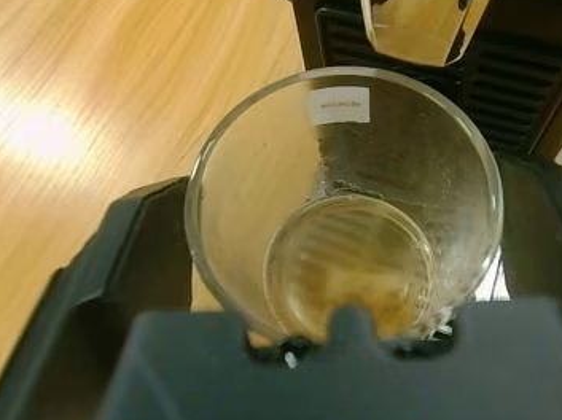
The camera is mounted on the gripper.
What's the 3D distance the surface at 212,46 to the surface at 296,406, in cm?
26.6 cm.
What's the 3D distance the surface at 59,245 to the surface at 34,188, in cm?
3.9 cm.
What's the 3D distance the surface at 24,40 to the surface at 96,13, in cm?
4.5 cm.
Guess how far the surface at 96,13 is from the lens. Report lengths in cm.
31.1 cm.
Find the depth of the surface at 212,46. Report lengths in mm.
284 mm.
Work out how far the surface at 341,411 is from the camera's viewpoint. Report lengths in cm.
4.7 cm.
